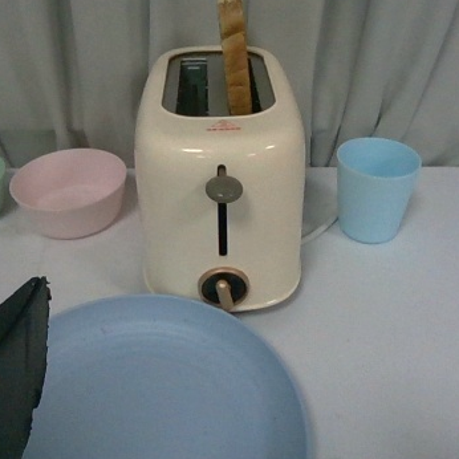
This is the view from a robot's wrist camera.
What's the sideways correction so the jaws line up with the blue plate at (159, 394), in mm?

37 to the left

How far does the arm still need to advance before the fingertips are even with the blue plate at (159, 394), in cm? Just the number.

15.9

